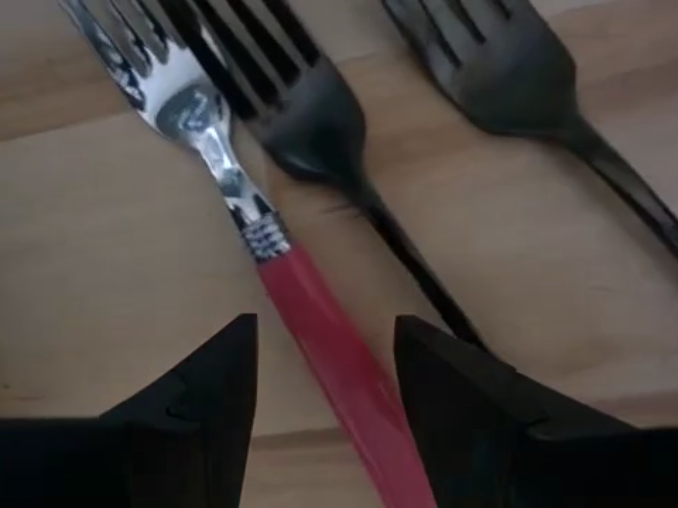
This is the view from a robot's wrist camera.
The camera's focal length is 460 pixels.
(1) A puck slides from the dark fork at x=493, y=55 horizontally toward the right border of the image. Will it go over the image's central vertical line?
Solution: No
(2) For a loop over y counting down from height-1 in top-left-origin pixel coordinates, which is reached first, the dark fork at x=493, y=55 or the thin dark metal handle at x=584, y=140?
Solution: The thin dark metal handle
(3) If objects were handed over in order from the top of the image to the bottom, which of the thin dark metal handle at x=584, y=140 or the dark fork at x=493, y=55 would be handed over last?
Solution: The thin dark metal handle
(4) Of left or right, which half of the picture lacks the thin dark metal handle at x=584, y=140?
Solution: Left
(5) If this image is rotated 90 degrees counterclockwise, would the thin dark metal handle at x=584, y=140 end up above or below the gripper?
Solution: Above
